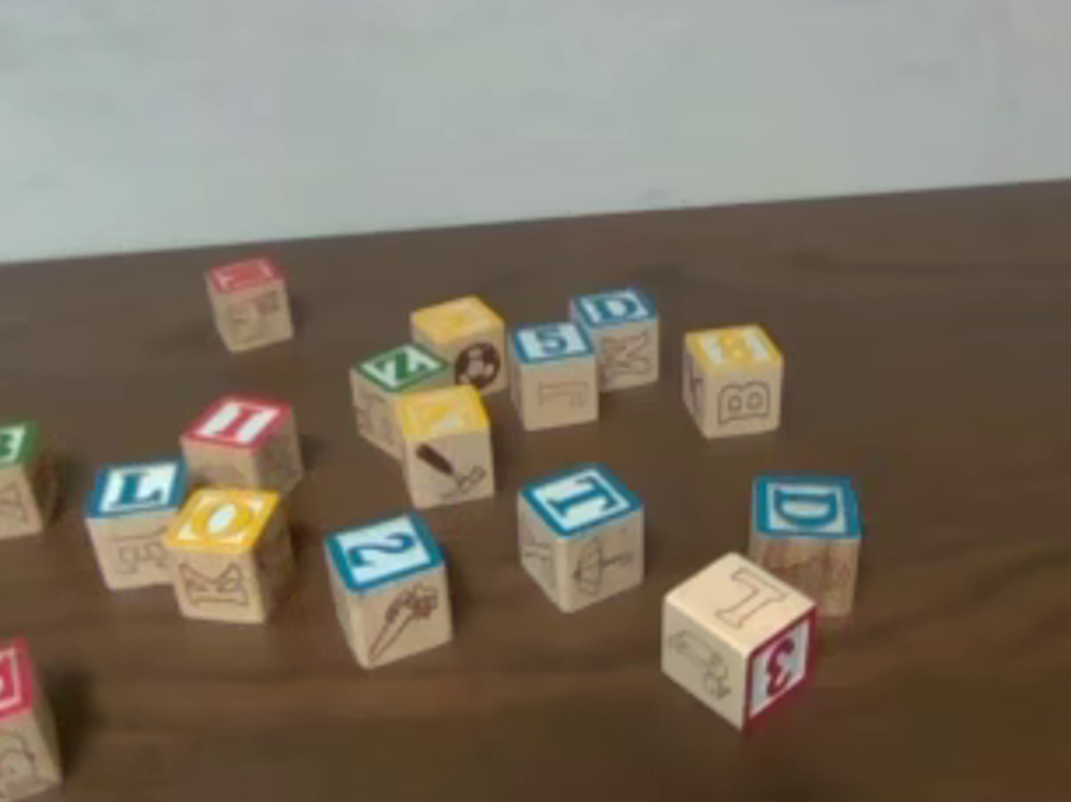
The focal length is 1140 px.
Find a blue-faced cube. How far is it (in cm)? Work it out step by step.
Location: (579, 516)
Edge pixels: (581, 467), (581, 607)
Apparent size = 607 - 467 = 140 px
True size ≈ 4.4 cm
Depth = focal length * true size / apparent size = 1140 * 4.4 / 140 = 35.8 cm
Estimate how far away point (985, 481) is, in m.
0.396
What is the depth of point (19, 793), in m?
0.302
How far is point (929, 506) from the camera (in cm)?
38.7
